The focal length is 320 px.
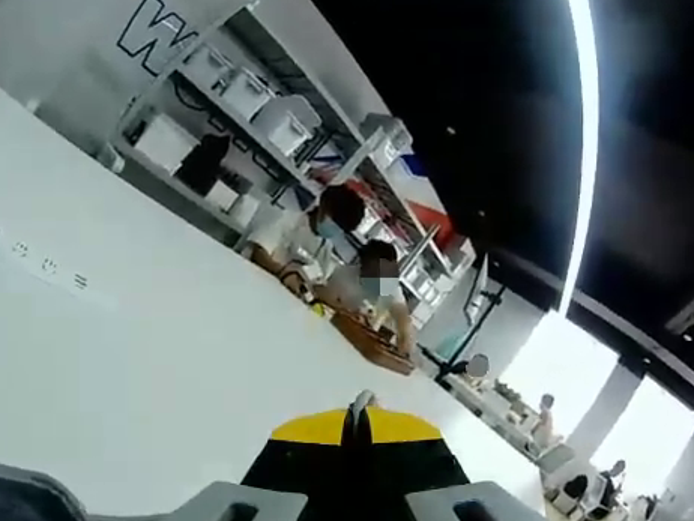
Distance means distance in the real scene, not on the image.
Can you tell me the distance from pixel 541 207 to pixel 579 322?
2889mm

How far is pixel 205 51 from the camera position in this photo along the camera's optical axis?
1521 millimetres

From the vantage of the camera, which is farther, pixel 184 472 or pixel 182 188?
pixel 182 188

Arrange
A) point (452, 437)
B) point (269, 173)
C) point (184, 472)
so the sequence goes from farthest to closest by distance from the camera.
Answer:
1. point (269, 173)
2. point (452, 437)
3. point (184, 472)

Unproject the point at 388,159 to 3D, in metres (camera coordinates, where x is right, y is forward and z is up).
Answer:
(0.370, 2.744, 0.907)

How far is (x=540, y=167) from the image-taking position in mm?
2571

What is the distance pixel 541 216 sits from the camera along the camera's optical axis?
3182 millimetres

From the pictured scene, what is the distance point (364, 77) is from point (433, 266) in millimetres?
2799

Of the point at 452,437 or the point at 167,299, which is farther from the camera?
the point at 452,437

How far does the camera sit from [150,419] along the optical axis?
19.2 centimetres

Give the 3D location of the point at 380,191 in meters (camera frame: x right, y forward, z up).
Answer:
(0.349, 3.226, 0.716)

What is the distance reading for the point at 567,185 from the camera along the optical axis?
8.143 feet

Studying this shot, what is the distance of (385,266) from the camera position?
5.459ft

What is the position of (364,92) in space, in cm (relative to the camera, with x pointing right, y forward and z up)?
(17.3, 291.5, 171.7)

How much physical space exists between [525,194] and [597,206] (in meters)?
0.874

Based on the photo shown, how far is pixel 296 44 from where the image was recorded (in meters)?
2.255

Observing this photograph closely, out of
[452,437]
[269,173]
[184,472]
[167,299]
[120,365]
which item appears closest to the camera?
[184,472]

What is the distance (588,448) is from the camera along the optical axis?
11.117 ft

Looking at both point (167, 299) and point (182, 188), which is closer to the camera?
point (167, 299)

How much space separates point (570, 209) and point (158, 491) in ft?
11.960

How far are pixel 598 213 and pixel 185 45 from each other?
4.013m

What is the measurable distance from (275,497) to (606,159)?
2.995 meters

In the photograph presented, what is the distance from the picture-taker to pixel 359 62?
9.032 ft
